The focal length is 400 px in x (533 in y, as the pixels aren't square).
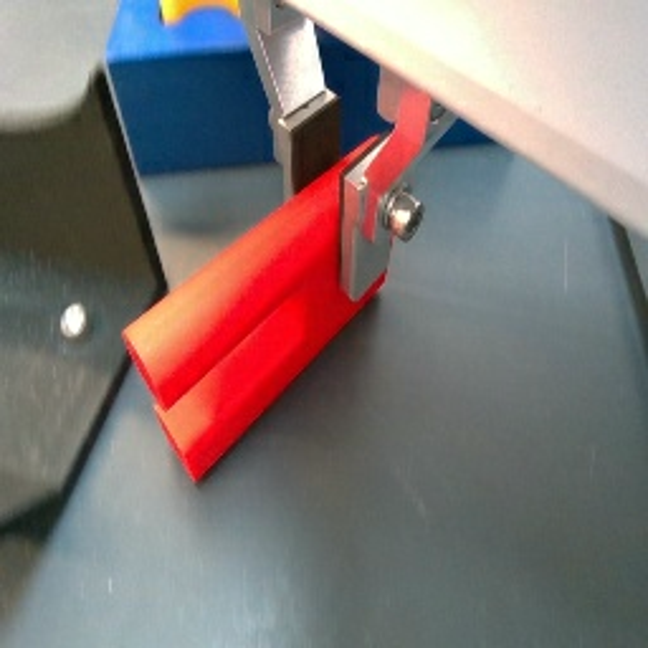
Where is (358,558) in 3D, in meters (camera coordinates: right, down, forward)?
(0.013, 0.056, 0.125)

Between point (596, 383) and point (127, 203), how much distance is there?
191mm

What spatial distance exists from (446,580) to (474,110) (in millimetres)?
105

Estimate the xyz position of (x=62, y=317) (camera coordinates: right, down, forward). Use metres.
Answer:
(-0.105, -0.002, 0.161)

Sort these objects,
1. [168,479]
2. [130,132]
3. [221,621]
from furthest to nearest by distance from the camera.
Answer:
[130,132] → [168,479] → [221,621]

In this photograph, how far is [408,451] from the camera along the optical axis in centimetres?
14.3

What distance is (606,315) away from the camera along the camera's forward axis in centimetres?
17.6

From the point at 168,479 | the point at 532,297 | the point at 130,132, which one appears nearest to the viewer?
the point at 168,479

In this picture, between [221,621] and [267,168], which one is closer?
[221,621]

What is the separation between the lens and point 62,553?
124mm

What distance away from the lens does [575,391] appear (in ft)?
0.51

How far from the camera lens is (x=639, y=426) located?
0.490ft

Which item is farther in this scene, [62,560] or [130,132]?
[130,132]

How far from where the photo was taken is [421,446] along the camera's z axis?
5.67 inches

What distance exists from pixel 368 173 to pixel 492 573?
102mm

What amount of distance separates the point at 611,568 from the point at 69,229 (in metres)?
0.22

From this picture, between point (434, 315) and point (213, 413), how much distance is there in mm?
99

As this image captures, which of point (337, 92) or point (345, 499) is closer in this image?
point (345, 499)

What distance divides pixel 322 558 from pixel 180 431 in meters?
0.06

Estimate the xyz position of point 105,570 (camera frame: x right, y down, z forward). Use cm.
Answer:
(-6.6, 5.8, 12.2)

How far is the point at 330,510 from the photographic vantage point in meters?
0.13

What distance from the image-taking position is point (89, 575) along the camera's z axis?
0.399 ft

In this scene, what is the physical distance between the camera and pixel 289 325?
0.496 feet
